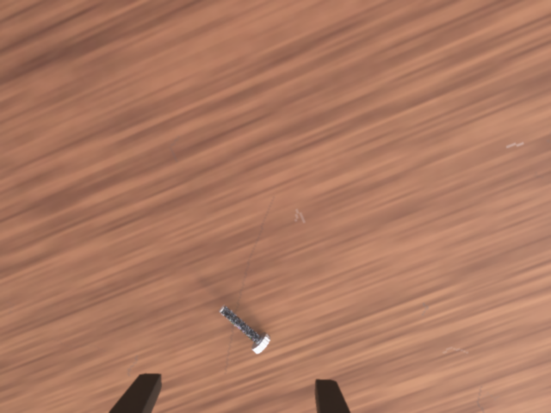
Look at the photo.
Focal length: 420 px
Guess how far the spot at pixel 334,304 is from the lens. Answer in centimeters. It's about 14.1 cm away.
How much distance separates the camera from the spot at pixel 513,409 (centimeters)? That's 14.9 cm.
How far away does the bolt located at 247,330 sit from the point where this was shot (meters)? Around 0.138 m.
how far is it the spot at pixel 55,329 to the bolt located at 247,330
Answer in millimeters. Estimated: 66 mm.
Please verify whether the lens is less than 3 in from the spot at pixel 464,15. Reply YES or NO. NO.
